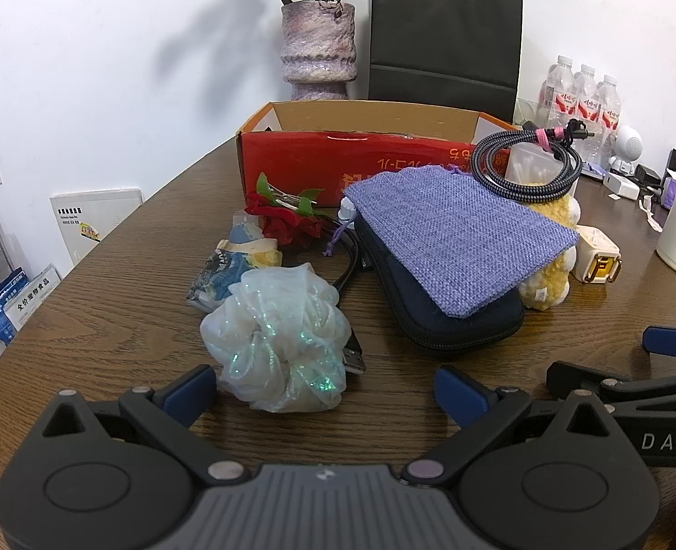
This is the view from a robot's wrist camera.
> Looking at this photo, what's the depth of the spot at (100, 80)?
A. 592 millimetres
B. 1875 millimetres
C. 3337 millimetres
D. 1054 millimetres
A
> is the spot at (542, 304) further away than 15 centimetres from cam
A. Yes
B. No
A
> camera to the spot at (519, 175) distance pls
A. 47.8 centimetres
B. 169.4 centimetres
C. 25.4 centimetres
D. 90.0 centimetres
C
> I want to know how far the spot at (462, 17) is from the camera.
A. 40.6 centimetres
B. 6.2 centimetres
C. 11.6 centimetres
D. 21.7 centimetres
A
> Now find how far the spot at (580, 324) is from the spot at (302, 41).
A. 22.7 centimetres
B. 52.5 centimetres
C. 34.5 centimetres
B
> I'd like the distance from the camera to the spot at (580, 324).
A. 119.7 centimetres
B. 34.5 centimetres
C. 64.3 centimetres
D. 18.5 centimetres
D
